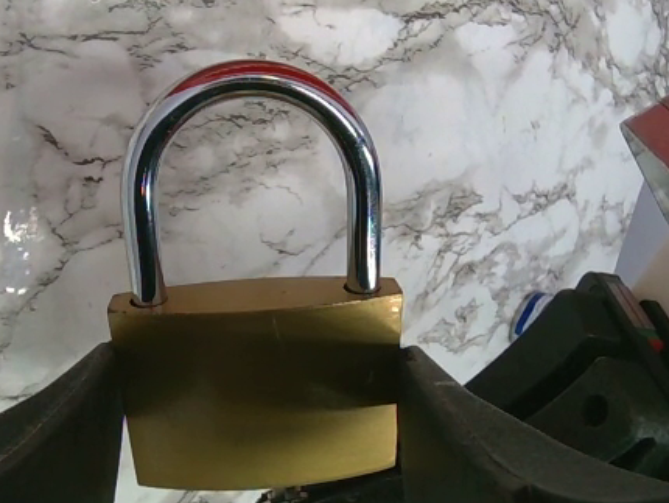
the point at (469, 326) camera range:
453 millimeters
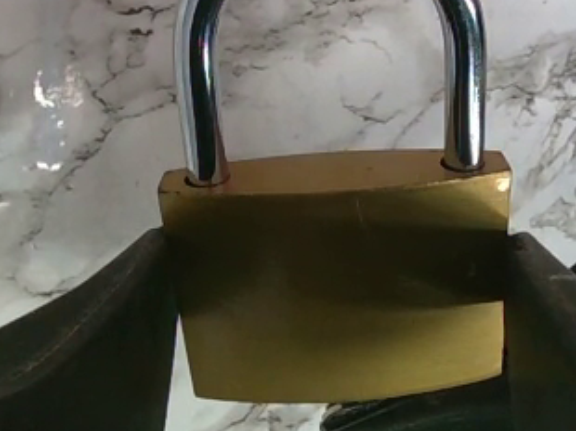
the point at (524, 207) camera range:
382 millimeters
